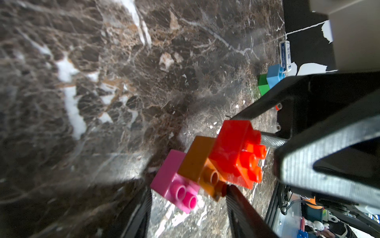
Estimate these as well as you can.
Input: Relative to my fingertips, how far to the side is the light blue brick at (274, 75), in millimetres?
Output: 164 to the right
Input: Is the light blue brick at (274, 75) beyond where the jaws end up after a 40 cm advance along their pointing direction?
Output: no
